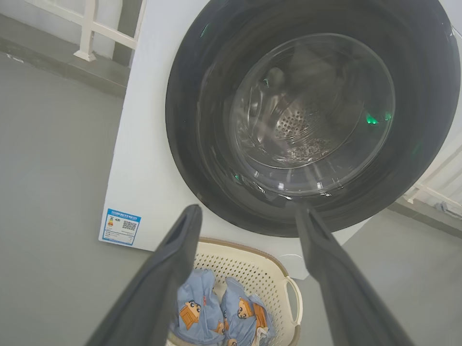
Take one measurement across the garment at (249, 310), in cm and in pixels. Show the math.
True span ≈ 9.3 cm
Opposite edges: (223, 314), (265, 309)
Apparent span = √((265 - 223)² + (314 - 309)²) = 42 px
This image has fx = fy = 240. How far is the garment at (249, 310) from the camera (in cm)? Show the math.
Depth = focal length × true span / apparent span = 240 × 9.3 / 42 = 53.1 cm
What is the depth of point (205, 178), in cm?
42.4
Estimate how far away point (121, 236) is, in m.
0.531
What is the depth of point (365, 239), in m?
1.150
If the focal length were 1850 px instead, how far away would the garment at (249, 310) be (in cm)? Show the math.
Depth = focal length × true span / apparent span = 1850 × 9.3 / 42 = 409.6 cm
